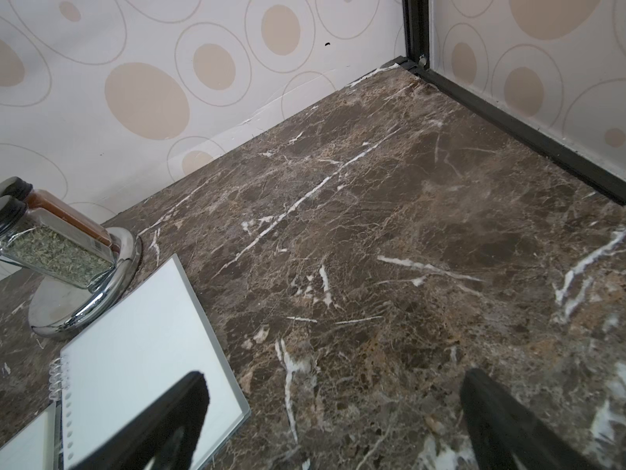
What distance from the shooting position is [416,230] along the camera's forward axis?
0.772 feet

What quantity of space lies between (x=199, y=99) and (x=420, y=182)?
36.2 cm

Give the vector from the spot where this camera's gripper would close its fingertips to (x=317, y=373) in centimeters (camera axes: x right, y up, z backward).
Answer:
(-0.4, -4.9, -10.9)

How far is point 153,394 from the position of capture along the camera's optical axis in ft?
0.81

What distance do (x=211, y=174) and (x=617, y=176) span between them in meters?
0.50

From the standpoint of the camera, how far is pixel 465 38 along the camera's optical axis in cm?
35.3

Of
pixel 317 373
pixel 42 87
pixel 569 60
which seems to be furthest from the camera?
pixel 42 87

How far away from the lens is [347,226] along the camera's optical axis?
0.27 meters

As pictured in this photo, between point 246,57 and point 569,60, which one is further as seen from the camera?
point 246,57

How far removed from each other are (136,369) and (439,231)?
1.022ft

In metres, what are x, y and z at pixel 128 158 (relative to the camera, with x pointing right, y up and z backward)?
(-0.300, 0.116, -0.455)

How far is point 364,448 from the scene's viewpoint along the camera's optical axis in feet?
0.55

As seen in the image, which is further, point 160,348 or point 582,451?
point 160,348

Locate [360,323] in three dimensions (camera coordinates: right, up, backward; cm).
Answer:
(3.9, -6.7, -21.1)

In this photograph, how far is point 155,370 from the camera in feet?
0.85

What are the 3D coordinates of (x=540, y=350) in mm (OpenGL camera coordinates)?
(146, -69, -157)

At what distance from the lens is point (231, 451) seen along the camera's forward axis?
0.20m

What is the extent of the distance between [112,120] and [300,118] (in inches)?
11.01

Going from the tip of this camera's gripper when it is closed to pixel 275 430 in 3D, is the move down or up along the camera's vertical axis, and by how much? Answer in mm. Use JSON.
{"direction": "down", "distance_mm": 82}

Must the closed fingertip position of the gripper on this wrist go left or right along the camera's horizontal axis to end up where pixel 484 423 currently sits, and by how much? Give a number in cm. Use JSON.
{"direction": "right", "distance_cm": 4.5}

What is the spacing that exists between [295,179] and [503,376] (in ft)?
0.91

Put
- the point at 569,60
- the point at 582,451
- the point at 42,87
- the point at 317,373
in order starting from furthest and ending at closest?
1. the point at 42,87
2. the point at 569,60
3. the point at 317,373
4. the point at 582,451

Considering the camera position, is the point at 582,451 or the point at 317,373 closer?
the point at 582,451

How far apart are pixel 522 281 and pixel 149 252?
1.376ft

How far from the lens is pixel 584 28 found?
22.0cm

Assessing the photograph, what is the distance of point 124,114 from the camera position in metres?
0.41

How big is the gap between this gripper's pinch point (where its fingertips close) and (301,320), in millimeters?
140
